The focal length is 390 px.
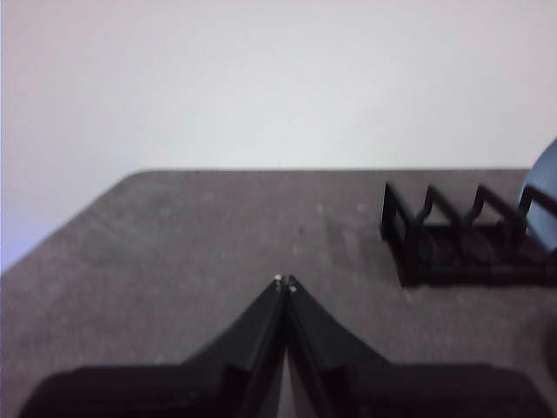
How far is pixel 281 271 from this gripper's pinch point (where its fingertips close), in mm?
325

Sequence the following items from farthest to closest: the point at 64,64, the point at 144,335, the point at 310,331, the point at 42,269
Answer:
the point at 64,64 > the point at 42,269 > the point at 144,335 > the point at 310,331

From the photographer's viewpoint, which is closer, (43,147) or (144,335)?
(144,335)

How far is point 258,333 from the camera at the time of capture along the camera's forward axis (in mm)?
92

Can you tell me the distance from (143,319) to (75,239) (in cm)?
21.7

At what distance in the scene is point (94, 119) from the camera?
75.4 centimetres

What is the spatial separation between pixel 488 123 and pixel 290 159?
1.257 feet

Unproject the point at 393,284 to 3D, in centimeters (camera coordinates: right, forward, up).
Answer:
(11.6, 42.2, -8.0)

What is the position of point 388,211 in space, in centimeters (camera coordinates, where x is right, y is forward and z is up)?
(13.1, 50.0, -0.2)

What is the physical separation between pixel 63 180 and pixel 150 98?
0.254 meters

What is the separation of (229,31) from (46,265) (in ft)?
1.558

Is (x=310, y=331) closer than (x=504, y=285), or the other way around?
(x=310, y=331)

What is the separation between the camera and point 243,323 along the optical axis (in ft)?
0.319

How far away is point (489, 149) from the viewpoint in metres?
0.775

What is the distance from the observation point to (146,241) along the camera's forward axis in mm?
516

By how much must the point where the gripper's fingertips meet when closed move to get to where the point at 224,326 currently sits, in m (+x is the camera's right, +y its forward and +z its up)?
(-0.056, 0.239, -0.078)

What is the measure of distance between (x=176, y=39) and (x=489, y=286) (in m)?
0.621

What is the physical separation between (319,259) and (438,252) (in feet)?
0.442

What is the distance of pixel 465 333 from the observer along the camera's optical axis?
1.153ft

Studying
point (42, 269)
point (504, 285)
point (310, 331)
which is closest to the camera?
point (310, 331)

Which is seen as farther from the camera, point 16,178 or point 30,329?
point 16,178

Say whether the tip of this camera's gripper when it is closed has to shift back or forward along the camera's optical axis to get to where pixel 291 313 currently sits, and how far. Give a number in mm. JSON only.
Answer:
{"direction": "back", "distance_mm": 18}

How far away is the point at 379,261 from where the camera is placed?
0.464 metres

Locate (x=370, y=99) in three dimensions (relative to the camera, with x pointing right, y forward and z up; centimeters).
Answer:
(15.9, 73.9, 20.5)

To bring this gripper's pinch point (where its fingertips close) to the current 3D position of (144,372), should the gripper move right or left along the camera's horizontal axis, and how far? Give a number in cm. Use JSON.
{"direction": "left", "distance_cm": 2.1}

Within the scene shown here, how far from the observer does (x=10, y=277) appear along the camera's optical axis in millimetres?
445

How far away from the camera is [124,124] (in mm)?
759
